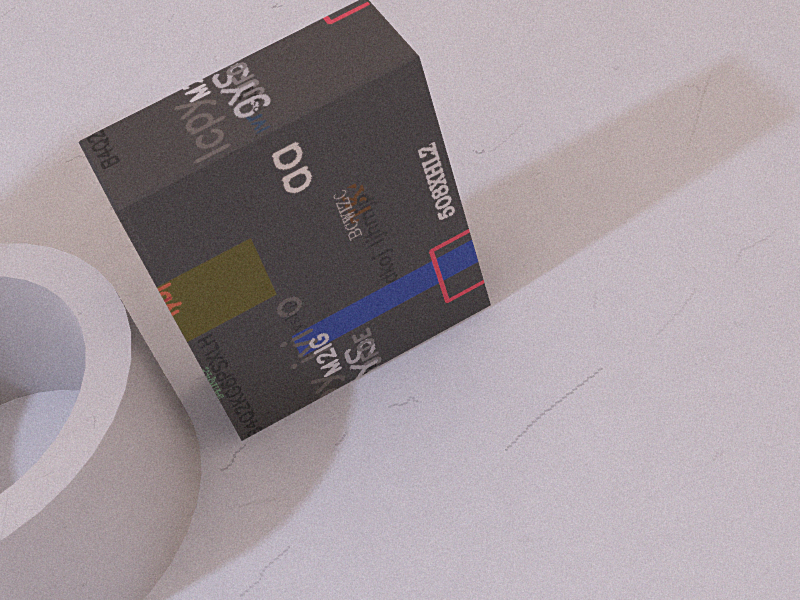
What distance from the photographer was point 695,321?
35.0cm

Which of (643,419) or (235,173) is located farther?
(643,419)

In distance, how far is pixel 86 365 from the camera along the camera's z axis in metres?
0.322

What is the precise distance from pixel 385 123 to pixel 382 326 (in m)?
0.062

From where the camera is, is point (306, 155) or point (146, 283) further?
point (146, 283)

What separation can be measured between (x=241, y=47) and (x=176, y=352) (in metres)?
0.131

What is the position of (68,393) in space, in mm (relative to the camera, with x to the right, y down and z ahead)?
(-91, 26, 384)

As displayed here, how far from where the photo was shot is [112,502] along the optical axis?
1.031 ft

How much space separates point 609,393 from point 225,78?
0.392ft

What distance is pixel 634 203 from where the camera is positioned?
38.1 cm

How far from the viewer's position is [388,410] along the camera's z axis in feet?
1.163

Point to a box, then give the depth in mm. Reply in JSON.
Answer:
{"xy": [297, 214], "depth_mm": 319}

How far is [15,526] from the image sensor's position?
11.66 inches

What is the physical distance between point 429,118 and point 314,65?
29 mm

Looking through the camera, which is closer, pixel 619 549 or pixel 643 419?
pixel 619 549

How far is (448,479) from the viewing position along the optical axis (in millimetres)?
337

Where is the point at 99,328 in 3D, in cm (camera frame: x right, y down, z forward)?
(-7.1, 0.7, 32.9)

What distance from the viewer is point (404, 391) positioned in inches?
14.06
